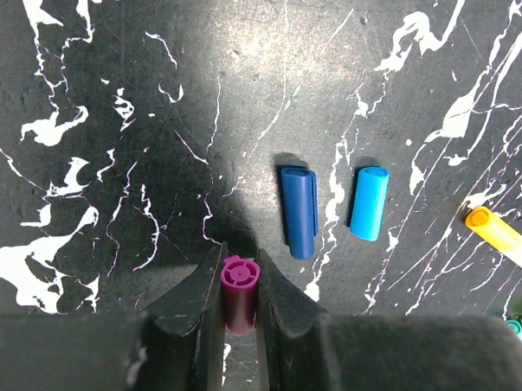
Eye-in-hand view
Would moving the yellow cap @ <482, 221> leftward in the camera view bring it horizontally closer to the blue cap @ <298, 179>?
Yes.

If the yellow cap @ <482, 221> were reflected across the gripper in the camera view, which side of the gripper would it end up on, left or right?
Left.

